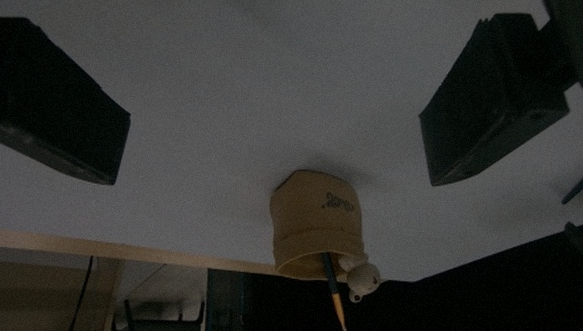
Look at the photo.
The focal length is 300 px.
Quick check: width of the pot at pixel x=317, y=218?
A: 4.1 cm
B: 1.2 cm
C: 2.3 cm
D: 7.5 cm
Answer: D
